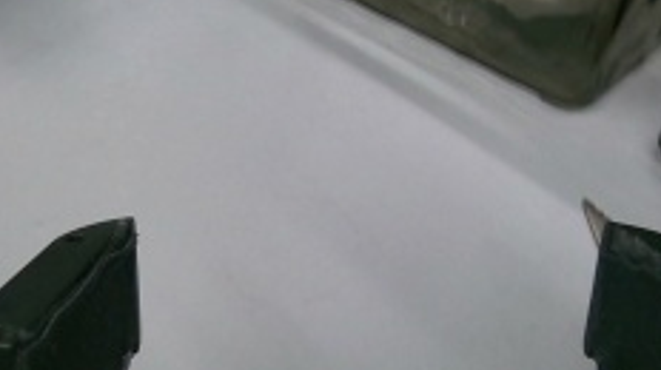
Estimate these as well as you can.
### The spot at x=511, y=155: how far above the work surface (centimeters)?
0.0cm

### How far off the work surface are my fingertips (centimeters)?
5.1cm

